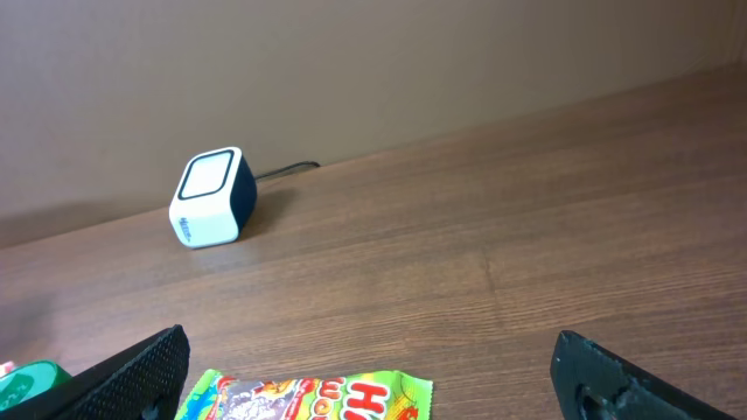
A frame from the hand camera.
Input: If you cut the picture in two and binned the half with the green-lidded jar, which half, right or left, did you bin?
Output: Left
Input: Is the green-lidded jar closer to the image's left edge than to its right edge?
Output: Yes
